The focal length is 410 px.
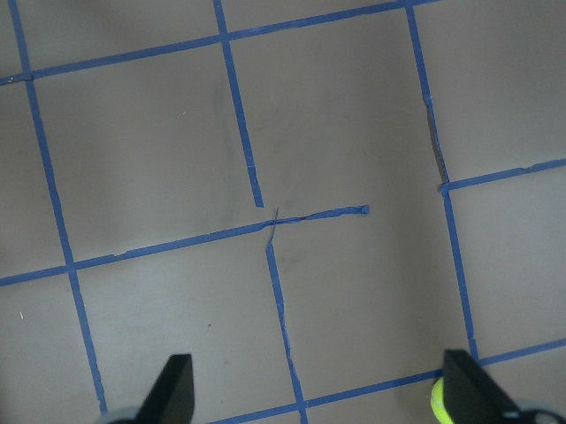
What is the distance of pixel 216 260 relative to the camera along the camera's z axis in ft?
1.689

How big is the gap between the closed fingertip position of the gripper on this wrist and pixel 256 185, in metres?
0.370

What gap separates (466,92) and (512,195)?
0.147 m

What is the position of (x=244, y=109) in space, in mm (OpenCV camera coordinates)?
(-49, -129, 512)

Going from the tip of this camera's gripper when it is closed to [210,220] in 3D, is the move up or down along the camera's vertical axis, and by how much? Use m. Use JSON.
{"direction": "up", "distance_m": 0.049}

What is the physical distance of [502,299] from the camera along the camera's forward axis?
53.8cm

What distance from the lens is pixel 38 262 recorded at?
0.502 meters

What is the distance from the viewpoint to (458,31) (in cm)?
52.4

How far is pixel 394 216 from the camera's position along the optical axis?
0.526 metres

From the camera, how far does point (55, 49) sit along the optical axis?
0.496 m

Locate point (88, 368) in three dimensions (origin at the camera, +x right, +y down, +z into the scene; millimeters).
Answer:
(-243, 193, 509)

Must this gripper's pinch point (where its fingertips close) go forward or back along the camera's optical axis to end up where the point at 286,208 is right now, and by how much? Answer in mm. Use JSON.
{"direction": "forward", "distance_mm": 358}

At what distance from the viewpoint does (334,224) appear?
522 millimetres

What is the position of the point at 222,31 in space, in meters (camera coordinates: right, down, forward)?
(-0.076, -0.226, 0.508)

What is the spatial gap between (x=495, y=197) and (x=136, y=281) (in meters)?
0.470

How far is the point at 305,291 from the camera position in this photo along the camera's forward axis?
522 millimetres

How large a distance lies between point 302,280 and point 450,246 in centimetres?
19.6

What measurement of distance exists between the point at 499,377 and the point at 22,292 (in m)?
0.618

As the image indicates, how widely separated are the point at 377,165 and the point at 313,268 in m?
0.155

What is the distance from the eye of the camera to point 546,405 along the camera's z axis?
544mm

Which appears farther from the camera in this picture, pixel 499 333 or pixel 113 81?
pixel 499 333

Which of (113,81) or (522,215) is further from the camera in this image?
(522,215)

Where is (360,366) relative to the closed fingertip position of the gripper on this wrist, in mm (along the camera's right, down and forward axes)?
(86, 139, 369)

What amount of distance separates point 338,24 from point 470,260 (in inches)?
13.62
